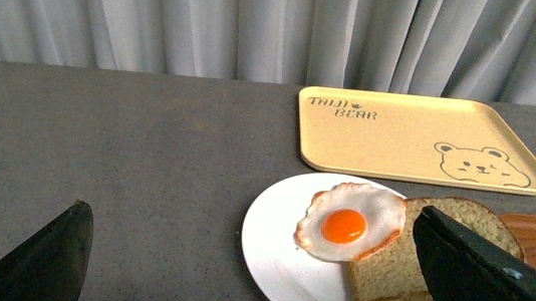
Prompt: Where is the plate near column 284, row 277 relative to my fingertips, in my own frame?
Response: In the end effector's own frame, reaching the plate near column 284, row 277 takes a move of 5.4 cm right, 22.3 cm down and 16.8 cm forward.

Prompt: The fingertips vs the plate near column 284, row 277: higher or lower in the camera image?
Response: The fingertips are higher in the camera image.

